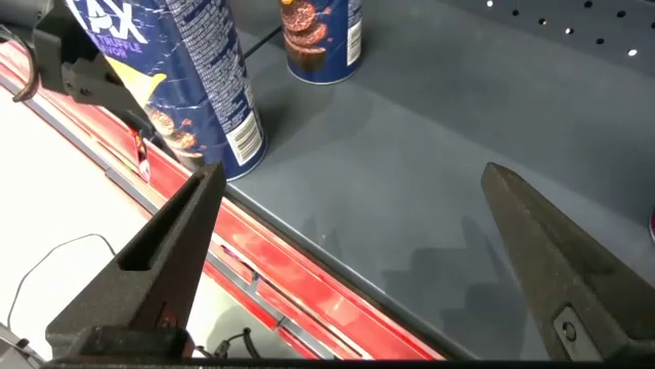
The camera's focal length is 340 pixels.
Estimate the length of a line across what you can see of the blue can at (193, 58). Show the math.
Actual size ~ 6.3 cm
Edges: (137, 100), (235, 29)
Size in pixels = sqrt((235 - 137)**2 + (100 - 29)**2) = 121 px
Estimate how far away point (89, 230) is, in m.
1.23
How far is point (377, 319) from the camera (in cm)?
18.7
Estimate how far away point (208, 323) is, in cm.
104.8
